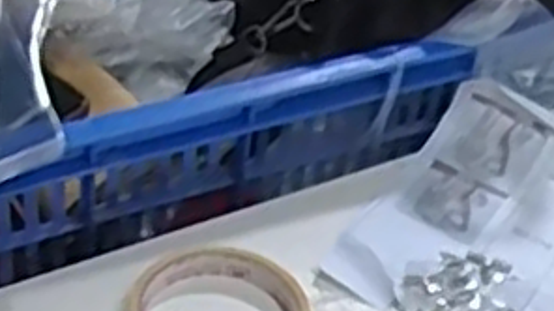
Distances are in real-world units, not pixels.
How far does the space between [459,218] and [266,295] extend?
0.132 meters

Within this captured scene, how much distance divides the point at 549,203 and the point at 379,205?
10.3 cm

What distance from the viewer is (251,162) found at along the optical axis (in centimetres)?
65.9

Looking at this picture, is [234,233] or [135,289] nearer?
[135,289]

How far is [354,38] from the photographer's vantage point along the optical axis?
0.645m

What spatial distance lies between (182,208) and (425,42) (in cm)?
17.5

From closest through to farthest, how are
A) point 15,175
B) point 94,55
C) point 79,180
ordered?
point 15,175, point 79,180, point 94,55

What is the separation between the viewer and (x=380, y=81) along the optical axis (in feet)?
2.120

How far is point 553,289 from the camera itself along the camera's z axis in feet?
1.960

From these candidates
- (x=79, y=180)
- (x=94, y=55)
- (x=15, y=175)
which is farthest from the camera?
(x=94, y=55)

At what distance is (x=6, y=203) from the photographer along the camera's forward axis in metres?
0.600

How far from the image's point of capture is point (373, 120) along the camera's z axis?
675mm

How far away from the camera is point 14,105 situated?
1.941 ft

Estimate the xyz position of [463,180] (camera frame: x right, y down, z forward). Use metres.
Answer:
(0.111, 0.015, 0.660)

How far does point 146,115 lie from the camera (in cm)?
58.8

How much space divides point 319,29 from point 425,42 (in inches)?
2.54

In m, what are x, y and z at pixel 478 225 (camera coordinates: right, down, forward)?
(0.115, 0.040, 0.632)

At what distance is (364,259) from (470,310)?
0.273 ft

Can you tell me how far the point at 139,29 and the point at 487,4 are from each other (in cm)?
21.1

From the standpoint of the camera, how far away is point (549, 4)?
0.669 m

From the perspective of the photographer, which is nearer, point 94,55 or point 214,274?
point 214,274

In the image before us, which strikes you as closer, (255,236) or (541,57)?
(255,236)

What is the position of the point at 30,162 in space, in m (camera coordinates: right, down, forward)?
(-0.121, 0.003, 0.547)
